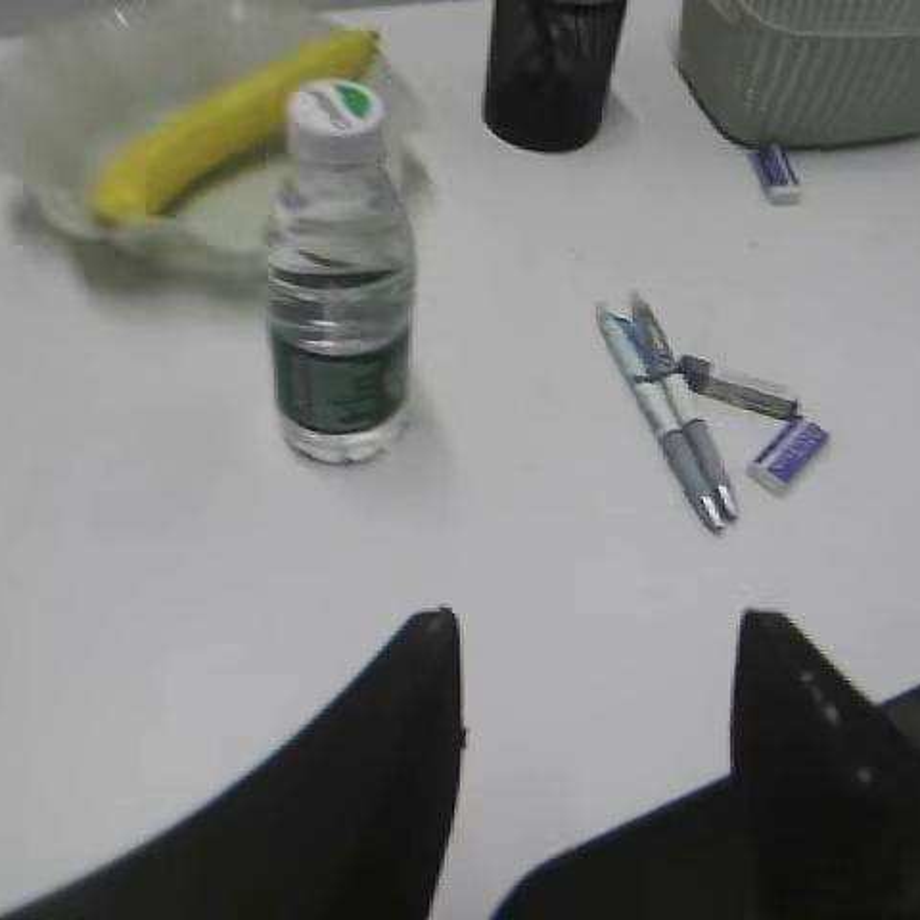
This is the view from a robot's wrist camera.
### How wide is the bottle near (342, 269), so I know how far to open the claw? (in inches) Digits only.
2.0

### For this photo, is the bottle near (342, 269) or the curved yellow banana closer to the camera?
bottle

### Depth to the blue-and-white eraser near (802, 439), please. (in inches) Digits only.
18.2

